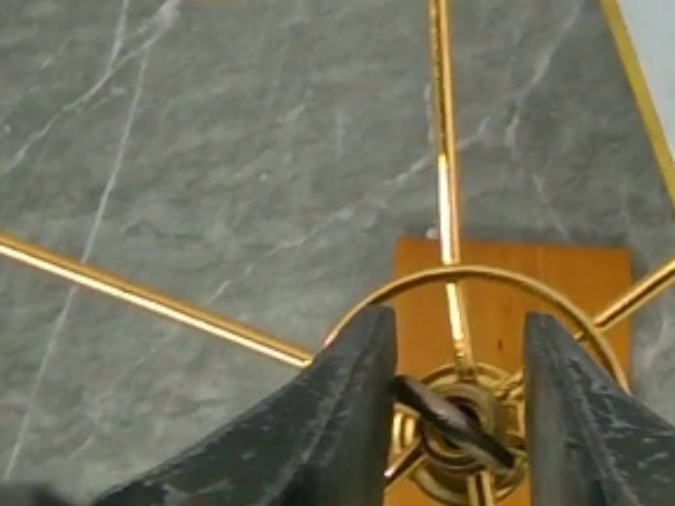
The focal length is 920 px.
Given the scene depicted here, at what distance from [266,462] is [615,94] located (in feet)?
1.44

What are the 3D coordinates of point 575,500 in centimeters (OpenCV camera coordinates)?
(2.1, 2.1, 7.8)

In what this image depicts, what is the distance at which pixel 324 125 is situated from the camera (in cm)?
51.5

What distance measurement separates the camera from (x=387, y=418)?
0.13m

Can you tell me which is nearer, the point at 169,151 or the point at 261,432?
the point at 261,432

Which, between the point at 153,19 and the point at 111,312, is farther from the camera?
the point at 153,19

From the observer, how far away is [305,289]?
49.6 cm

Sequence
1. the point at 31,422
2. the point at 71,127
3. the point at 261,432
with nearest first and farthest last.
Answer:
the point at 261,432, the point at 31,422, the point at 71,127

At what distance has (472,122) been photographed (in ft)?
1.63

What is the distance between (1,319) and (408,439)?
0.42 metres

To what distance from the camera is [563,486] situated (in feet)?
0.28

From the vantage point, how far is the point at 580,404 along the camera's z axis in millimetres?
101

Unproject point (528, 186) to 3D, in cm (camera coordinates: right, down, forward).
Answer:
(10.2, -3.6, 48.2)

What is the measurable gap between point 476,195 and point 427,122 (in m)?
0.05

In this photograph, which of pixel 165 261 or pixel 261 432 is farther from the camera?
pixel 165 261

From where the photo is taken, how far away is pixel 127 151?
1.760ft

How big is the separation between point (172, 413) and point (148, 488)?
423 mm

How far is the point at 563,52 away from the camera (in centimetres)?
49.5

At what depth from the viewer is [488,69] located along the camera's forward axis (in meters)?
0.50

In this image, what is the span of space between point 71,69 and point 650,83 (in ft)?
1.11

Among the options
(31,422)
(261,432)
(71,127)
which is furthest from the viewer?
(71,127)

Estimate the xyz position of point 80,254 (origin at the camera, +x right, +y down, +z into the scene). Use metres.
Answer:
(-0.139, 0.000, 0.528)

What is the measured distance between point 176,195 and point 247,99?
67 millimetres
